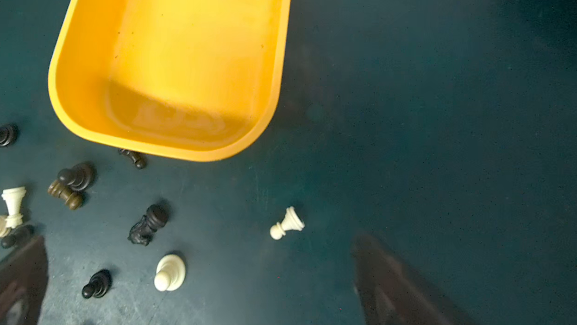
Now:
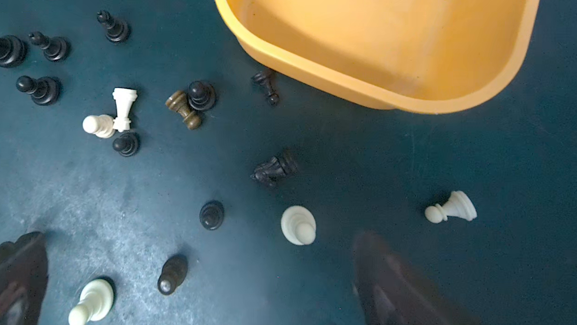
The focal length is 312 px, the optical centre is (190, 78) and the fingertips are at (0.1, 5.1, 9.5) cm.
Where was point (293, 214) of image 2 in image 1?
[163, 264]
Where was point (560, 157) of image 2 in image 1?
[365, 156]
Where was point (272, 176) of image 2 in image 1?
[143, 234]
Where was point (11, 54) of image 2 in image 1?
out of view
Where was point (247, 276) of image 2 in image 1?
out of view
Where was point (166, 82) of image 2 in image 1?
[53, 172]
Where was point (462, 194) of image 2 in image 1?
[292, 209]
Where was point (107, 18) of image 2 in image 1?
out of view
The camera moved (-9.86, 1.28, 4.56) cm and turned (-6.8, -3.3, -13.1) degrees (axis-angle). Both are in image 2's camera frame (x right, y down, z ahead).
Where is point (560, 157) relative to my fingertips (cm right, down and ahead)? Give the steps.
In image 1: (365, 156)
Lens distortion: small
With the camera's turn undone = (365, 156) rotated by (6.8, 3.3, 13.1) degrees = (365, 159)
Shift in x = 365 - 560 = -195 px
Pixels from centre = 365 - 190 = 175 px
Depth = (focal length · move right - pixels from centre · move ahead) / shift = (312 · (-9.86) - 175 · 4.56) / (-195) = (-3076.32 - 798) / (-195) = -3874.32 / (-195) = 19.9 cm
Right of the camera ≈ 23.7 cm
Down from the camera ≈ 4.7 cm
From the fingertips = (right, down, depth) - fingertips = (23.7, 4.7, 19.9) - (0.1, 5.1, 9.5) = (23.6, -0.4, 10.4) cm
Between the fingers? no
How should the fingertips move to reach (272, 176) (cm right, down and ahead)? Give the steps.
In image 1: (143, 234)
Lens distortion: small
With the camera's turn undone = (143, 234) rotated by (6.8, 3.3, 13.1) degrees = (135, 178)
Shift in x = 135 - 272 = -137 px
Pixels from centre = 135 - 190 = -55 px
Depth = (focal length · move right - pixels from centre · move ahead) / shift = (312 · (-9.86) - (-55) · 4.56) / (-137) = (-3076.32 - (-250.8)) / (-137) = -2825.52 / (-137) = 20.6 cm
Right of the camera ≈ 5.4 cm
Down from the camera ≈ 6.1 cm
From the fingertips = (right, down, depth) - fingertips = (5.4, 6.1, 20.6) - (0.1, 5.1, 9.5) = (5.3, 1.0, 11.1) cm
Between the fingers? no
